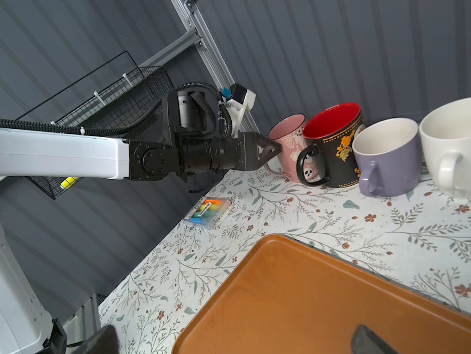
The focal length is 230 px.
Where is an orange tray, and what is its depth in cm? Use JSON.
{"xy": [262, 353], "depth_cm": 31.2}
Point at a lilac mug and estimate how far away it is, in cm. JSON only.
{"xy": [390, 164], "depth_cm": 33.9}
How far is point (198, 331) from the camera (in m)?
0.39
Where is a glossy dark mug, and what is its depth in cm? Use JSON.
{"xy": [336, 116], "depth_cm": 46.3}
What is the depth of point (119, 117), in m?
0.65
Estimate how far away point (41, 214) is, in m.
0.61
